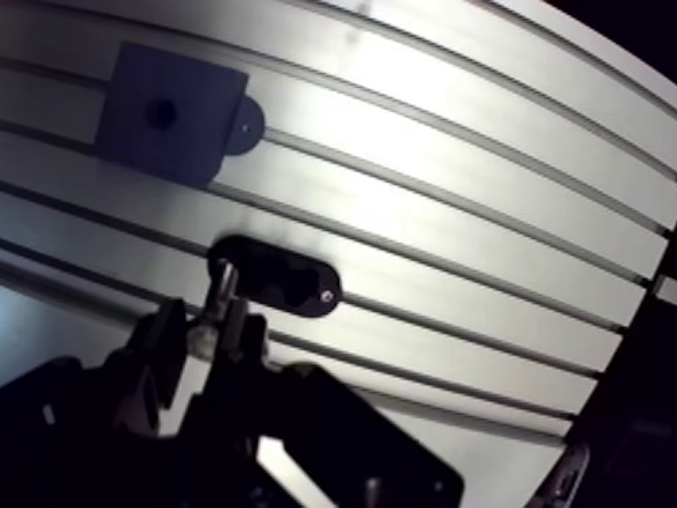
farther from viewpoint pixel [352, 107] vs pixel [189, 102] = Pixel [352, 107].
estimated depth of pixel [268, 141] = 36.3cm.
depth to pixel [58, 343] = 38.7cm.
camera range to pixel [414, 110] = 36.9cm.
